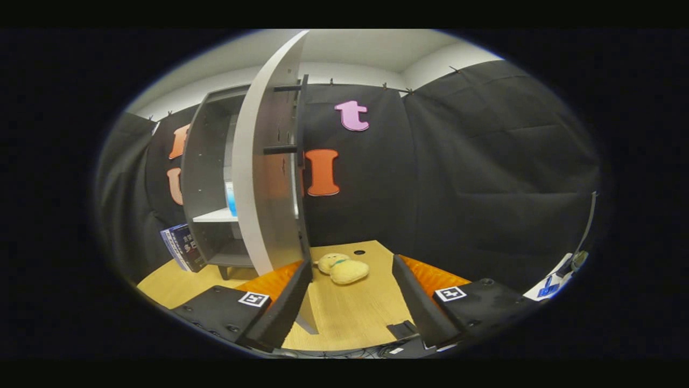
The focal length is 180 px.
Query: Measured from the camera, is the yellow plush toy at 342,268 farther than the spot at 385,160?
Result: no
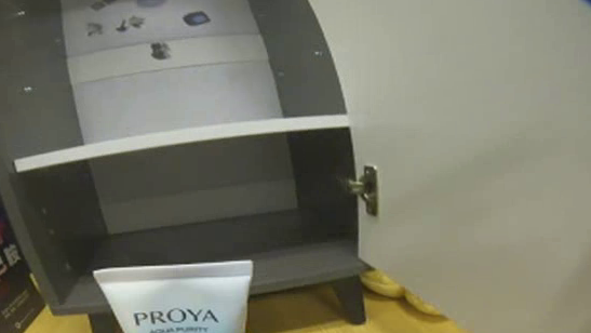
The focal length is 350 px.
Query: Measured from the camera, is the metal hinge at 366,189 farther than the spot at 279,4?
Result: no
